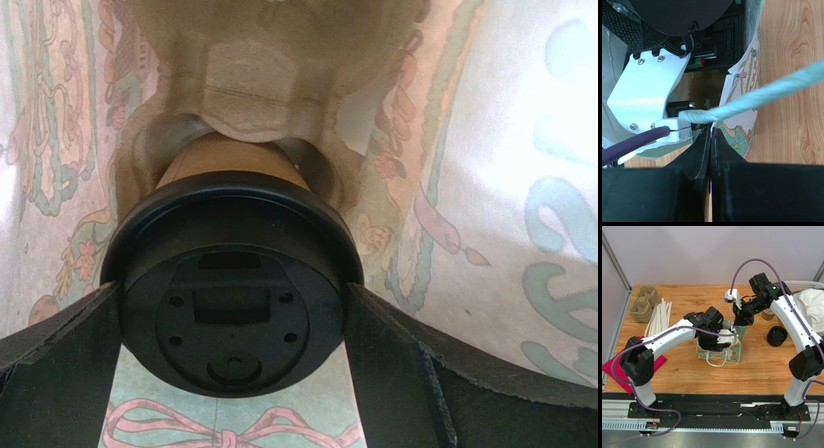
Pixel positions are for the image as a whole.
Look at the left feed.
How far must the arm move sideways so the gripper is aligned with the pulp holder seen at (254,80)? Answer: right by 0.7 cm
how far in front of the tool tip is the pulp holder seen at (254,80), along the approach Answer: approximately 8.2 cm
